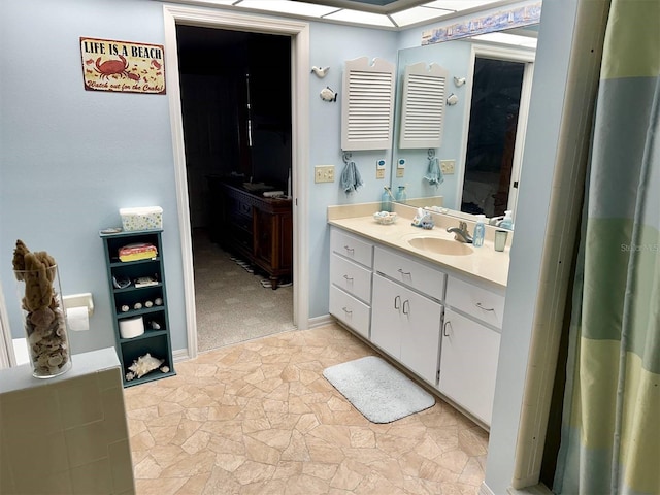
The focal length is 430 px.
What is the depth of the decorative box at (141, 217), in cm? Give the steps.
Endpoints: (120, 220), (162, 217)
Actual span ≈ 24.2 cm
Span in the image = √((162 − 120)² + (220 − 217)²) = 42 px
Distance = focal length × actual span ÷ span in the image = 430 × 24.2 ÷ 42 = 247.8 cm
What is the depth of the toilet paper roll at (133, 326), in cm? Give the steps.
Endpoints: (119, 330), (144, 326)
Actual span ≈ 15.3 cm
Span in the image = √((144 − 119)² + (330 − 326)²) = 25 px
Distance = focal length × actual span ÷ span in the image = 430 × 15.3 ÷ 25 = 263.2 cm
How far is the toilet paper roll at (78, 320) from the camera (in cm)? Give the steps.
Endpoints: (77, 307), (77, 331)
Actual span ≈ 13.3 cm
Span in the image = 331 − 307 = 24 px
Distance = focal length × actual span ÷ span in the image = 430 × 13.3 ÷ 24 = 238.3 cm
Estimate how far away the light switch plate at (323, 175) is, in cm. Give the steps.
Endpoints: (314, 174), (335, 174)
Actual span ≈ 15.2 cm
Span in the image = 335 − 314 = 21 px
Distance = focal length × actual span ÷ span in the image = 430 × 15.2 ÷ 21 = 311.2 cm
